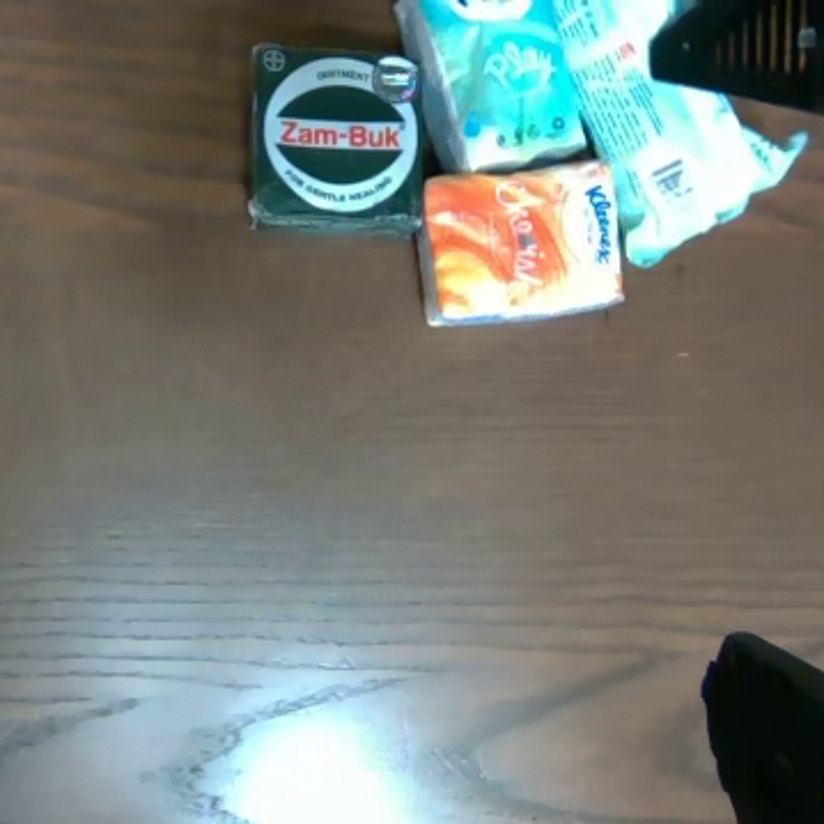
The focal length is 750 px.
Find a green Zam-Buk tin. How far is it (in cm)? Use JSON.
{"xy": [338, 125], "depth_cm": 26.9}
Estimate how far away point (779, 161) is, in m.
0.280
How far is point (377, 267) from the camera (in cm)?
29.7
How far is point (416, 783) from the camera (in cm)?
30.5
